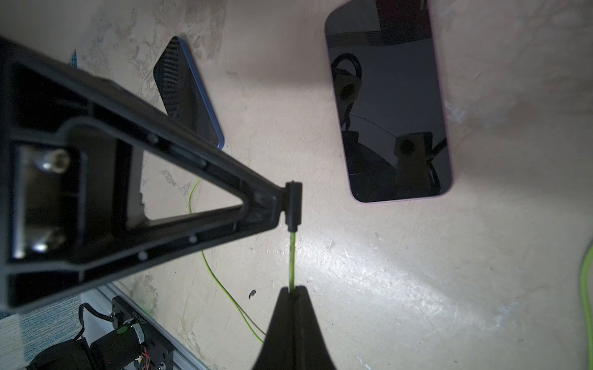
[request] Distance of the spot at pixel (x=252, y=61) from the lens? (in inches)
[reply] 8.7
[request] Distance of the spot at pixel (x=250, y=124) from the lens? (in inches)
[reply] 9.1
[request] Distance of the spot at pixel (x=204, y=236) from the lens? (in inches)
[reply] 3.3
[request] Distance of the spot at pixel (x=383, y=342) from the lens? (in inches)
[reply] 7.3
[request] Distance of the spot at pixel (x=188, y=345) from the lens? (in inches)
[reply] 13.2
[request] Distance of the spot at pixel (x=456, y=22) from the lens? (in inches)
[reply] 5.5
